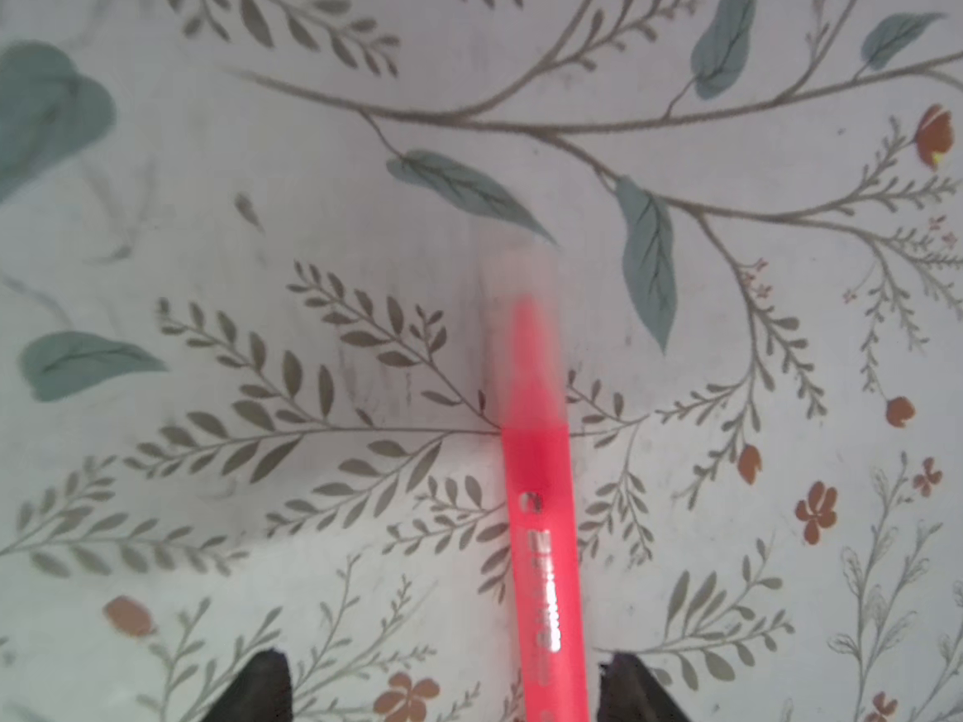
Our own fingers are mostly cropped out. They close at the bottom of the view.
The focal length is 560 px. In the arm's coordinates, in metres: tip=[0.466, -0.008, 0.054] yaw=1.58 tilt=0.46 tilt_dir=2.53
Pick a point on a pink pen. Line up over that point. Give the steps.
Pink pen: at (531, 412)
Going straight down, the gripper lands at: (399, 588)
Gap right in the picture ≈ 0.031 m
Gap up in the picture ≈ 0.038 m
Picture right, in the arm's axes = (cos(yaw), sin(yaw)) = (cos(1.58), sin(1.58)) = (-0.009, 1.000)
Picture up, in the arm's axes = (-sin(yaw), cos(yaw)) = (-1.000, -0.009)
Move = gap right × picture right + gap up × picture up = 0.031 × (-0.009, 1.000) + 0.038 × (-1.000, -0.009) = (-0.038, 0.031) m
New position = tip + move = (0.466, -0.008) + (-0.038, 0.031) = (0.428, 0.023) m
Distance to move = √((-0.038)² + 0.031²) = 0.049 m
Lined up already (within 0.02 m)? 0.049 ≥ 0.02, so no
